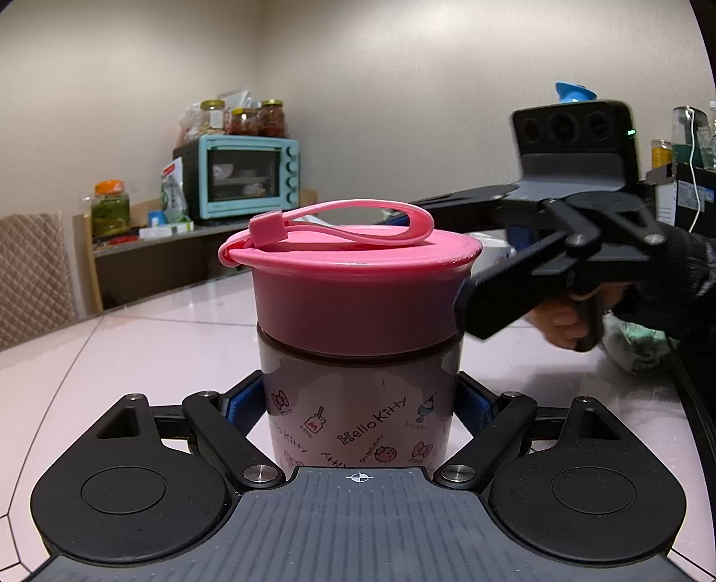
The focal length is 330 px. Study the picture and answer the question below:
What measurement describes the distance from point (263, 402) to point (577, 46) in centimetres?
111.1

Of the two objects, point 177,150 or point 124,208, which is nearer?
point 124,208

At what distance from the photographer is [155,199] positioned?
1.030m

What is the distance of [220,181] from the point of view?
1028 millimetres

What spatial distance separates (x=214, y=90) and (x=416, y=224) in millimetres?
1457

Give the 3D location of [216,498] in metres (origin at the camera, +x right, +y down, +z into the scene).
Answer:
(-0.028, 0.039, 0.052)

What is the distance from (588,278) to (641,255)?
25 millimetres

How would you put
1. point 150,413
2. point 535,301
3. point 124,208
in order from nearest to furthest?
point 150,413, point 535,301, point 124,208

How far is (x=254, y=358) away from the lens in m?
0.314

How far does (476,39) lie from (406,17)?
0.275m

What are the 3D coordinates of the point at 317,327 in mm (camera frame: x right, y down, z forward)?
(-12, 8, 90)

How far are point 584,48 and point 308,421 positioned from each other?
3.634ft

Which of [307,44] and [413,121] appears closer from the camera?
[413,121]

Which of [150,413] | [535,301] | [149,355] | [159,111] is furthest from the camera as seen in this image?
[159,111]

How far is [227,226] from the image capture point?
3.274 feet

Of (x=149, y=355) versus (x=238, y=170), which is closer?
(x=149, y=355)

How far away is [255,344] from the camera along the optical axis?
34.1 centimetres

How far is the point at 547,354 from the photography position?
315 millimetres

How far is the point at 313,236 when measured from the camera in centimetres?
11.4

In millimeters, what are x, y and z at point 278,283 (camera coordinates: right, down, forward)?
(-23, -3, 92)

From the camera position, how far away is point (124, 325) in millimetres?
371

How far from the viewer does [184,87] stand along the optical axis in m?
1.013

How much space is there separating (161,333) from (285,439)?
0.330m
